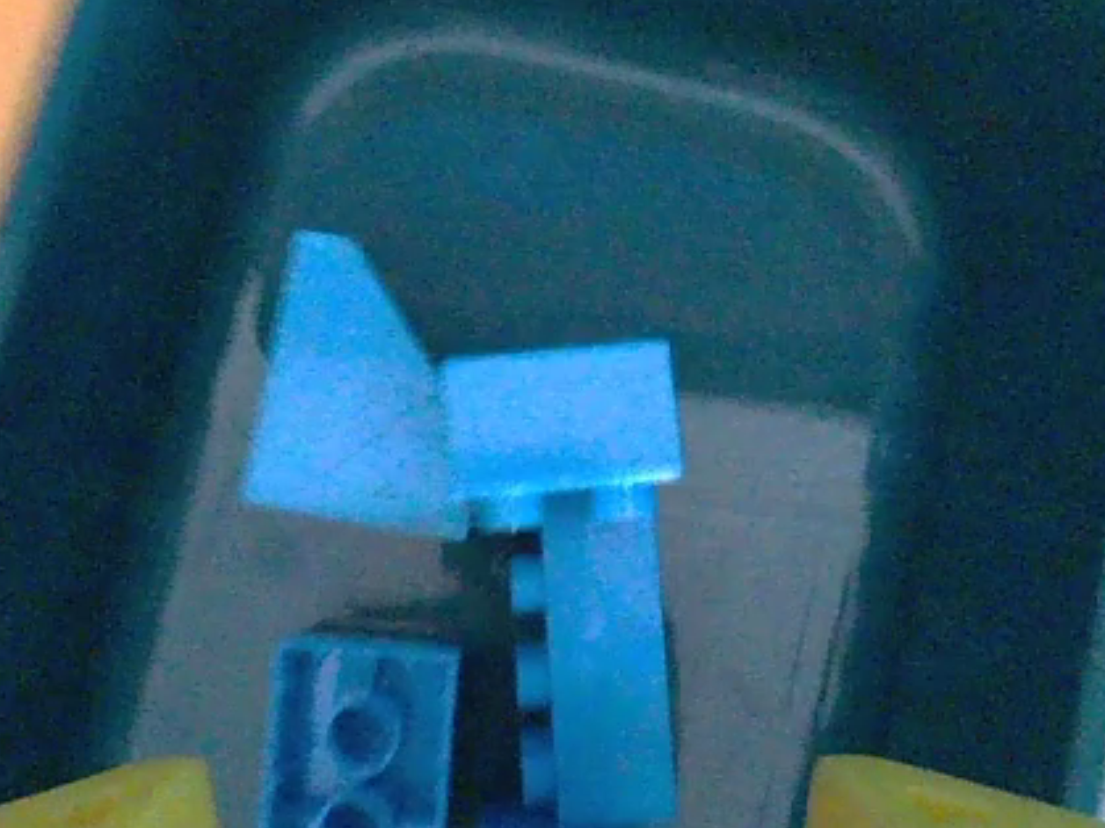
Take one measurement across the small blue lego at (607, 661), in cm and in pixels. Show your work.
Actual size ~ 2.5 cm
Edges: (518, 668), (665, 658)
Size in pixels = sqrt((665 - 518)**2 + (668 - 658)**2) = 147 px
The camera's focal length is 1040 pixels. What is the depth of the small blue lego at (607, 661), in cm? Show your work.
Distance = focal length * actual size / size in pixels = 1040 * 2.5 / 147 = 17.7 cm
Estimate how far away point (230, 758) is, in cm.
19.8
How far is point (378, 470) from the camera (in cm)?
17.2
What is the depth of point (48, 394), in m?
0.159
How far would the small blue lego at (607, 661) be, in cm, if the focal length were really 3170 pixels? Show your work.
Distance = focal length * actual size / size in pixels = 3170 * 2.5 / 147 = 53.9 cm
